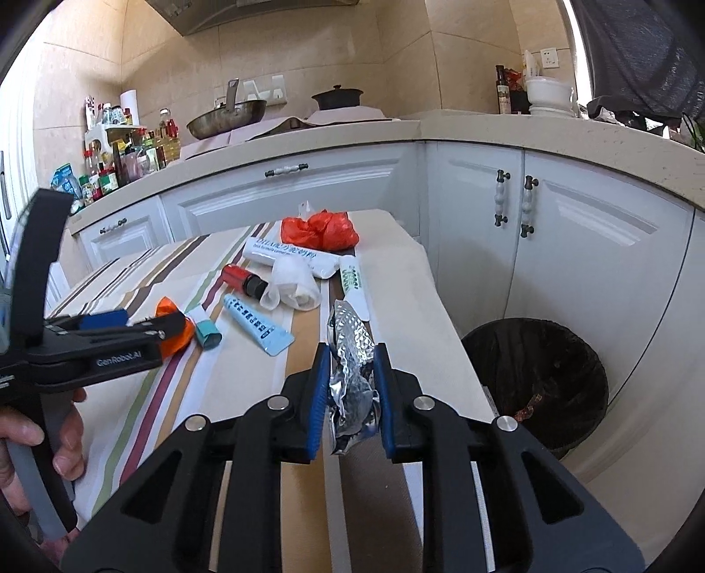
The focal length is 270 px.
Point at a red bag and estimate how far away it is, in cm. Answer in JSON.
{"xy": [326, 231], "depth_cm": 31.2}
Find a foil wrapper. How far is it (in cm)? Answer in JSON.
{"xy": [356, 411], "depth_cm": 10.2}
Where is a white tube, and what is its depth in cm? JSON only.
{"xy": [263, 251], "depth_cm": 30.1}
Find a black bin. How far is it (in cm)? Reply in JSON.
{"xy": [544, 377], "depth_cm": 38.9}
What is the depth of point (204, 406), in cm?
14.5
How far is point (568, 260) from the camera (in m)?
0.353
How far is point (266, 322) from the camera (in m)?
0.206
